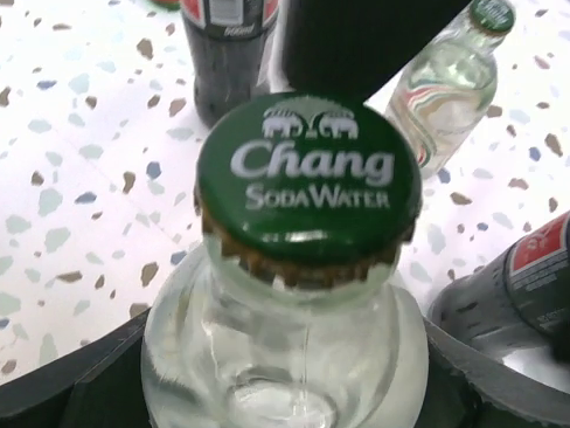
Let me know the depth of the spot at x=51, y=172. 377 mm
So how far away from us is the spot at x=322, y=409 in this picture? 83 mm
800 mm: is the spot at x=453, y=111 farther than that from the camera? no
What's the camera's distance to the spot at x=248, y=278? 61 mm
